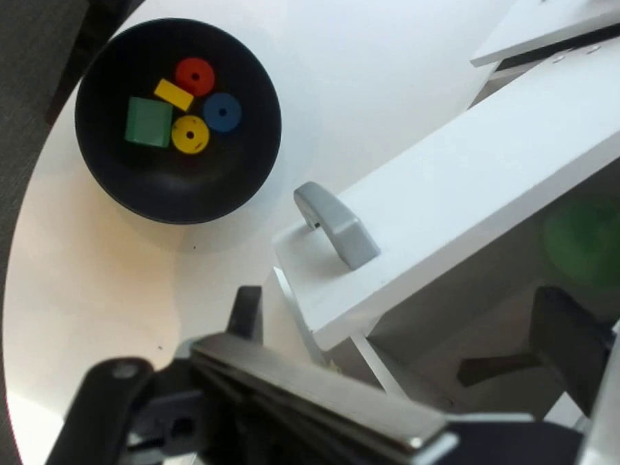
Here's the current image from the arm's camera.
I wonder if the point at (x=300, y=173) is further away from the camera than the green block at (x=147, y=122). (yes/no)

yes

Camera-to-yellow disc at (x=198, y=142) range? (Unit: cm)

47.5 cm

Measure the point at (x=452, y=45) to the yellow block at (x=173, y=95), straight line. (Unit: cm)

28.4 cm

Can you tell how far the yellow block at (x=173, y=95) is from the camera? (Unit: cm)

44.8 cm

